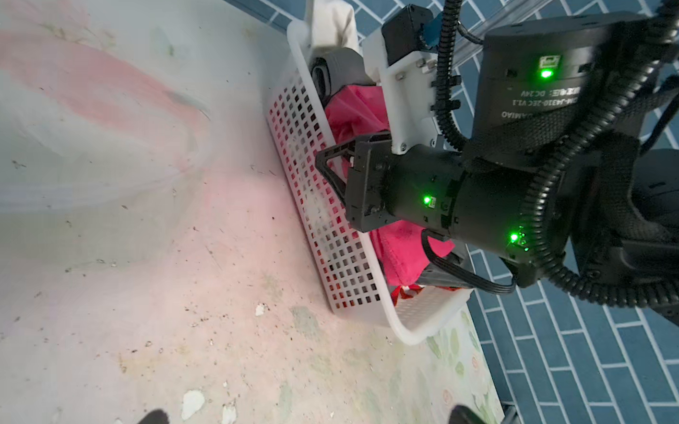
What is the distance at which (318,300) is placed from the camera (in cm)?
39.4

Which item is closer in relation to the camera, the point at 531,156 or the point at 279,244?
the point at 531,156

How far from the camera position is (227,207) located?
33.8 centimetres

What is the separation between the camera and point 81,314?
0.685 ft

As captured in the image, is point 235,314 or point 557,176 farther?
point 235,314

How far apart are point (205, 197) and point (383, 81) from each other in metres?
0.201

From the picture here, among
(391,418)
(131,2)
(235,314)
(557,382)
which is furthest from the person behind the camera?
(557,382)

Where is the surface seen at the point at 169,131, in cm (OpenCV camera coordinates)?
(-17.5, -7.6, 31.7)

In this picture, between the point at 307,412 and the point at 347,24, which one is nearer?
the point at 307,412

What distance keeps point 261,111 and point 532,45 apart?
351 millimetres

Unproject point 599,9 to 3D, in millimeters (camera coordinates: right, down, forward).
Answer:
(476, -349, 683)

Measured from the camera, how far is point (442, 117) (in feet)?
0.702

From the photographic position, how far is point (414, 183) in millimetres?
231

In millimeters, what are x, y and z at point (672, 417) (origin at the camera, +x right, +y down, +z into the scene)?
(568, 331, 595)

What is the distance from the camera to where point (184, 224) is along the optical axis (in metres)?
0.293

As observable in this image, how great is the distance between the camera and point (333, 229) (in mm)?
370

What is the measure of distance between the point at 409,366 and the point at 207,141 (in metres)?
0.411

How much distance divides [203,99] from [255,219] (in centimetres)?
14.4

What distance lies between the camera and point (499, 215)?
0.184 metres

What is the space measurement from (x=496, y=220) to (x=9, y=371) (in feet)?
0.986

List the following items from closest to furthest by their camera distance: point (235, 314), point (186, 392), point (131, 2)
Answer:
point (186, 392)
point (235, 314)
point (131, 2)

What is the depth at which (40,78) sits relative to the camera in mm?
244

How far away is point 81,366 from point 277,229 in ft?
0.733
